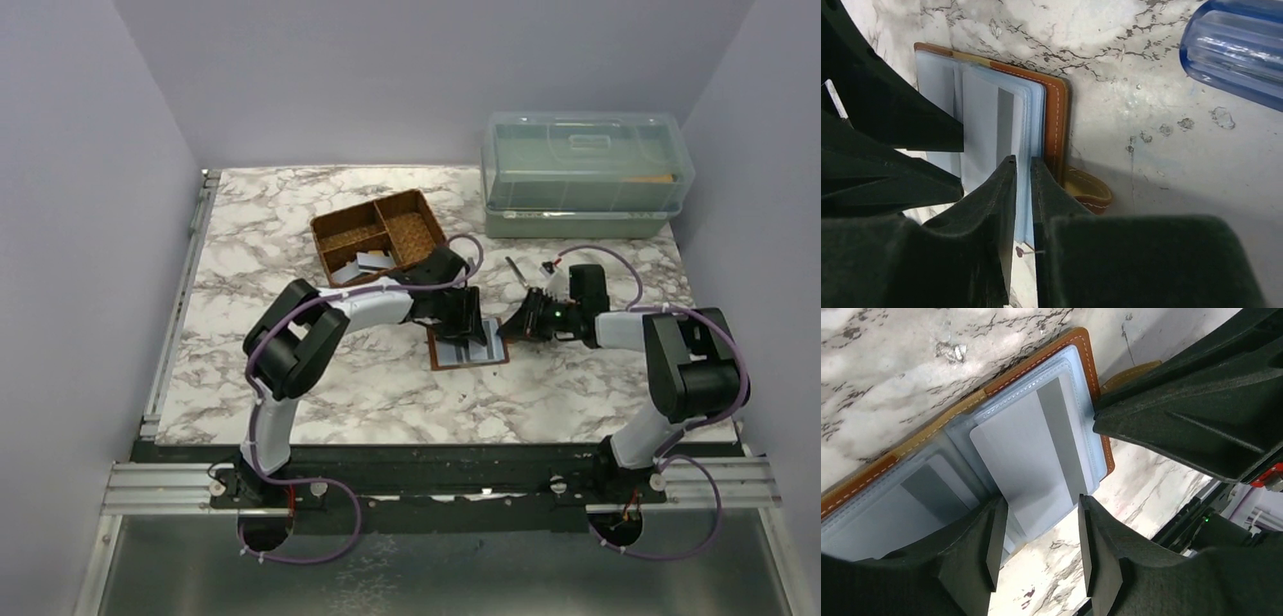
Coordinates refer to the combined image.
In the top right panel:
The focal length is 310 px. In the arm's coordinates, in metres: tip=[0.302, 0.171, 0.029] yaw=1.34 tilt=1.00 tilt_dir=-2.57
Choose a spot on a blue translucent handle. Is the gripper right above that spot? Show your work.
Blue translucent handle: pixel (1236, 51)
Going straight down, the gripper lands at: (1030, 161)
Gap right in the image ≈ 0.086 m
Gap up in the image ≈ 0.053 m
Image right, in the arm's axes = (cos(yaw), sin(yaw)) = (cos(1.34), sin(1.34)) = (0.229, 0.973)
Image up, in the arm's axes = (-sin(yaw), cos(yaw)) = (-0.973, 0.229)
Move = gap right · image right + gap up · image up = 0.086 · (0.229, 0.973) + 0.053 · (-0.973, 0.229) = (-0.032, 0.096) m
Target = tip + move = (0.302, 0.171) + (-0.032, 0.096) = (0.270, 0.267) m
Distance to move = √((-0.032)² + 0.096²) = 0.101 m
Lined up (within 0.02 m)? 0.101 ≥ 0.02, so no
